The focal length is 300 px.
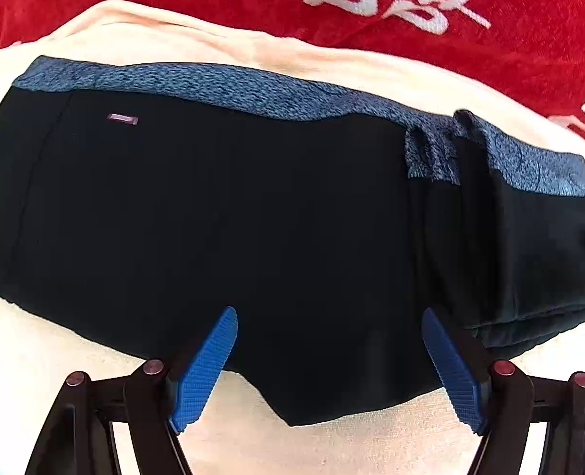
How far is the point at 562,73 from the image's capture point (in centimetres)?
17.6

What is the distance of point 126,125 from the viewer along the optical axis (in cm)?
17.2

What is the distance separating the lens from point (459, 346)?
8.2 centimetres

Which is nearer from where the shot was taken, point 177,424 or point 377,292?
point 177,424

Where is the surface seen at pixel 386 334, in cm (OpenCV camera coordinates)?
(5.3, 5.7, 15.9)

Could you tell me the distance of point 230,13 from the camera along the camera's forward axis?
0.701ft

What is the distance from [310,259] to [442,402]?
0.13 metres

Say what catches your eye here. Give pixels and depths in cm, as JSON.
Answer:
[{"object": "black pants", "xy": [230, 213], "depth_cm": 17.8}, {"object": "cream cloth", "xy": [278, 467], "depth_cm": 14.3}]

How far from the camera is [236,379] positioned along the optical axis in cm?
15.9

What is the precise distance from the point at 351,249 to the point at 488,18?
0.779ft

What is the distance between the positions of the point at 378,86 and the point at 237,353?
0.760 feet

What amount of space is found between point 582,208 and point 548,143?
0.16 meters

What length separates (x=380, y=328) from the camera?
0.16 m

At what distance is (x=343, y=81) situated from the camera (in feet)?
0.75

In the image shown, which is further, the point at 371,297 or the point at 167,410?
the point at 371,297

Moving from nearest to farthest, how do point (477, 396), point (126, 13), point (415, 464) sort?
point (477, 396), point (415, 464), point (126, 13)

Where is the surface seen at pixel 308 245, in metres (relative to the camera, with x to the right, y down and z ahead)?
(0.009, 0.005, 0.175)

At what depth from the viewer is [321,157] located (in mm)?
192
